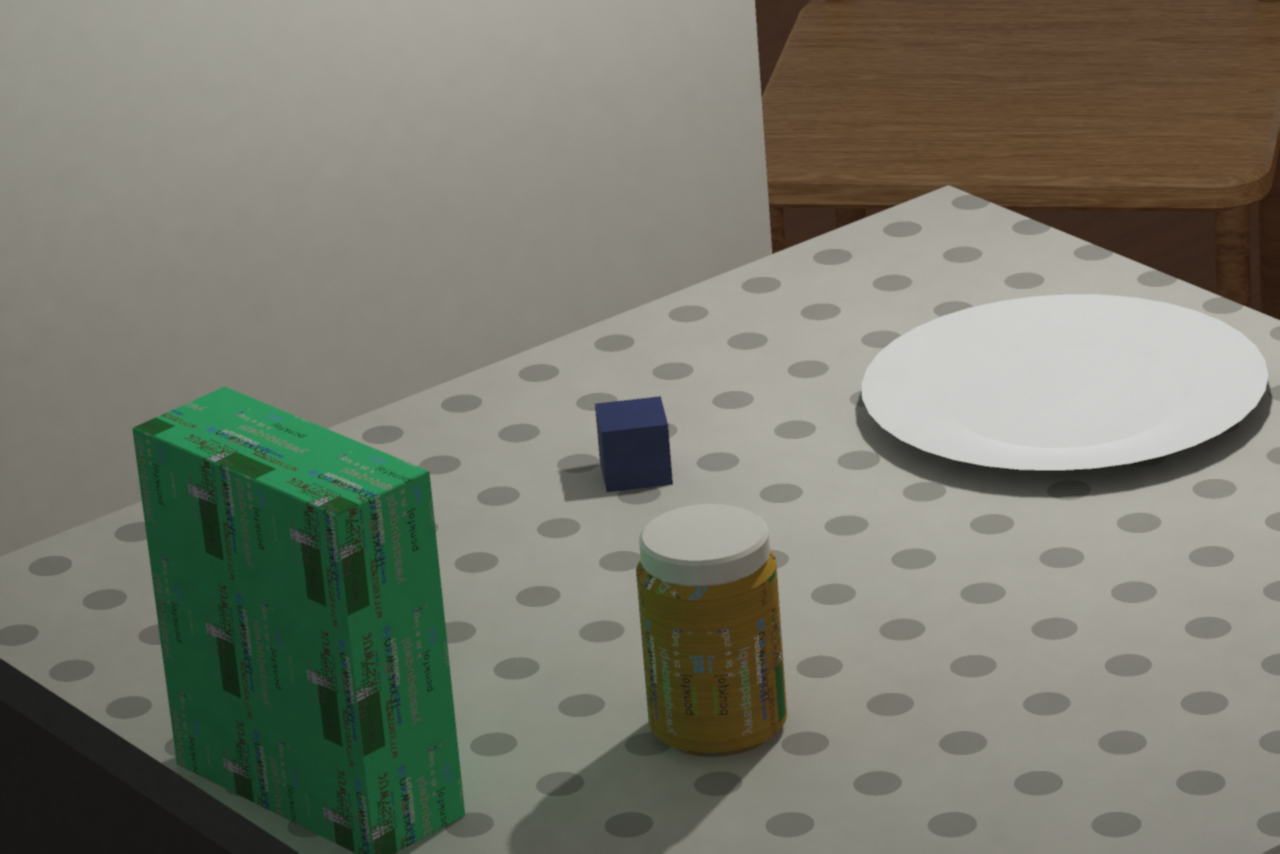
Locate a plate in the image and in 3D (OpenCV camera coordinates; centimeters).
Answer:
(1064,382), at (24.9, -2.6, 290.8)

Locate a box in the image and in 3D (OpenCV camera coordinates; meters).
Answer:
(301, 620), at (-0.167, 0.095, 2.448)

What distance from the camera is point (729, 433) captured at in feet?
9.48

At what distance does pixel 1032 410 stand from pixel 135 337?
1.909 ft

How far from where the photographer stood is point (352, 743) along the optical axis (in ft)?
8.05

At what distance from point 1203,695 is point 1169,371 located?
382mm

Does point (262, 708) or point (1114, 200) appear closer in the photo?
point (262, 708)

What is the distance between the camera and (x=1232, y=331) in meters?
2.93

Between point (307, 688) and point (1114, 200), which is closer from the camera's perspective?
point (307, 688)

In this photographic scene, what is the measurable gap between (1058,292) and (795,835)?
0.65 m

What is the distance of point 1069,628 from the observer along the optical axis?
264.5 centimetres

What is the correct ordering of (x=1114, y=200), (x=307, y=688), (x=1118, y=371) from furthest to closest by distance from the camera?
1. (x=1114, y=200)
2. (x=1118, y=371)
3. (x=307, y=688)

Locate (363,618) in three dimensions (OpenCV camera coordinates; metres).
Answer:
(-0.135, 0.094, 2.425)

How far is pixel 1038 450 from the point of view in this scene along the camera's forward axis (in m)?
2.82

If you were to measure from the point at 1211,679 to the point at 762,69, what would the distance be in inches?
115.58

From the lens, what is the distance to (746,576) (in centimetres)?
251.2

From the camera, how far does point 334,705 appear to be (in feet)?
8.05

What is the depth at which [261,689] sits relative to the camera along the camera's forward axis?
249.7 cm

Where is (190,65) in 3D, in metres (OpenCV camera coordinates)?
(-0.276, -0.222, 3.048)
